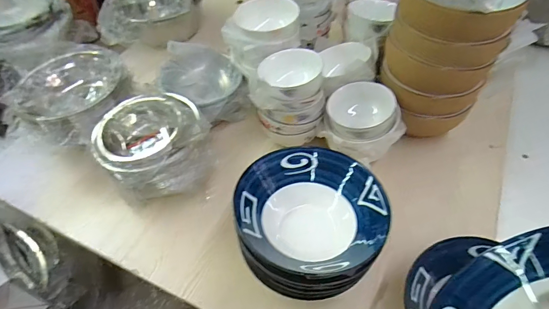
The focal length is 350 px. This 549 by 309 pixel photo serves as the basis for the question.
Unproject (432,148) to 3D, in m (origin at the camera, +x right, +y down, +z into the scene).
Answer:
(0.291, -0.011, 0.651)

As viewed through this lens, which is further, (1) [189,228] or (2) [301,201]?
(1) [189,228]

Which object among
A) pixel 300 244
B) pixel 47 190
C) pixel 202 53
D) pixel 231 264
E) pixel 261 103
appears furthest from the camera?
pixel 202 53

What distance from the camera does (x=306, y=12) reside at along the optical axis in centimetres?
72.1

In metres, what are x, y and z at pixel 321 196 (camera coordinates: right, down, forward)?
(0.065, 0.058, 0.487)

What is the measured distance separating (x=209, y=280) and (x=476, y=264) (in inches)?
14.28

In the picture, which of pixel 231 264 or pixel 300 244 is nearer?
pixel 300 244

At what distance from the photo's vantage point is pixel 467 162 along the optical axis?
2.041ft

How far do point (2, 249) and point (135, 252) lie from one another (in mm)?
407

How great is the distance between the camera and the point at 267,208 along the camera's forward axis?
0.49 metres

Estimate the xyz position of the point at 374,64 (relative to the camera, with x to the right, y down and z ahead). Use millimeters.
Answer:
(186, -169, 659)

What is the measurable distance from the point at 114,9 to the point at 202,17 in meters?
0.23

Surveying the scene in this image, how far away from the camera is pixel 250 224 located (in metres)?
0.44

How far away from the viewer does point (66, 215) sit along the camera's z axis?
62.4 cm

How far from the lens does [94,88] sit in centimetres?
71.6

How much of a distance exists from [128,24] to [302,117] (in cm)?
57.4

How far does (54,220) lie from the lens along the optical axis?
61.8 cm

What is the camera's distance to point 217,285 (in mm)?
527

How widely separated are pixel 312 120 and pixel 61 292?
1.989ft

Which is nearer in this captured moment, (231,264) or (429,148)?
(231,264)

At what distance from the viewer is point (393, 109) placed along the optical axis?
1.909 feet

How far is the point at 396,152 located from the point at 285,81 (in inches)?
9.81

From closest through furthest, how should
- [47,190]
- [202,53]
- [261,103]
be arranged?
[261,103], [47,190], [202,53]
